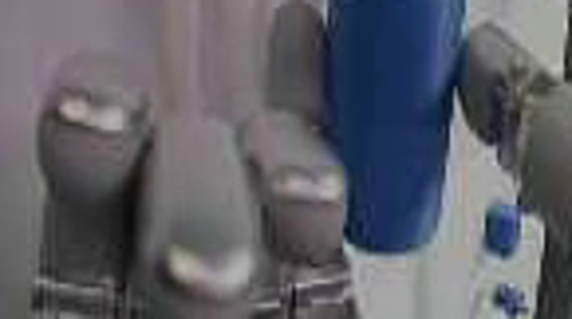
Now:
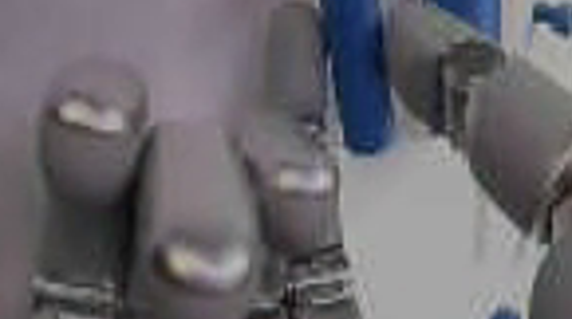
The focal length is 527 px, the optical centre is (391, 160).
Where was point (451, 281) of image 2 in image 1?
out of view
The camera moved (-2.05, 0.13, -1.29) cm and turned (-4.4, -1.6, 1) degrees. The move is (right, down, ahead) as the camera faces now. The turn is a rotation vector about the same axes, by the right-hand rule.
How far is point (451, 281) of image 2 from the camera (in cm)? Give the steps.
Match in image 1: out of view, so can't triangulate
Depth by eye ≈ 26.1 cm
